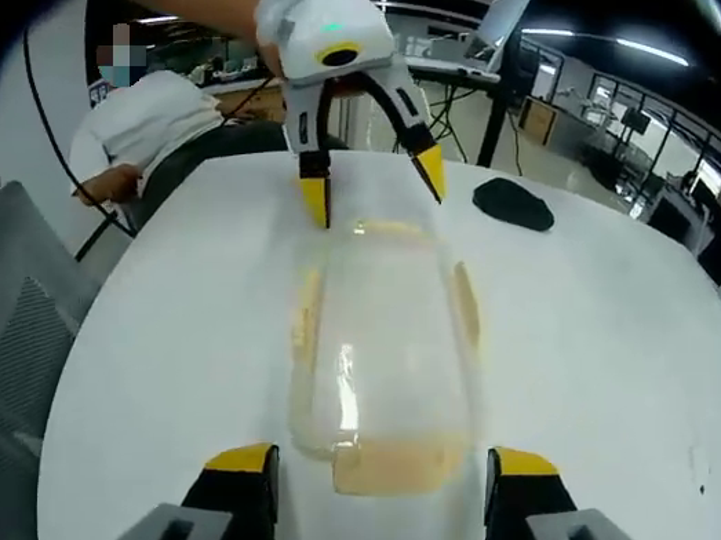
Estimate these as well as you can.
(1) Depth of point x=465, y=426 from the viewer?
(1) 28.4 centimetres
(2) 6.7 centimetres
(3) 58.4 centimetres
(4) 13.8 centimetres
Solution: 4
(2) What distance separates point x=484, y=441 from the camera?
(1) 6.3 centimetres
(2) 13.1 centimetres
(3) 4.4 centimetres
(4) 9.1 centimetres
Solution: 2
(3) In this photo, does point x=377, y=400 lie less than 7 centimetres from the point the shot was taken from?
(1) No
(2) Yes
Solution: 1
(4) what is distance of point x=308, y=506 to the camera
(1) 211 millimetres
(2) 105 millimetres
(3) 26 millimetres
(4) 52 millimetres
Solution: 2
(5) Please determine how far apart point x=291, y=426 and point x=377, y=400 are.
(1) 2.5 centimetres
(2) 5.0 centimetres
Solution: 2
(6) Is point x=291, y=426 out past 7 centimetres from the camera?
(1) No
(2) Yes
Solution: 2
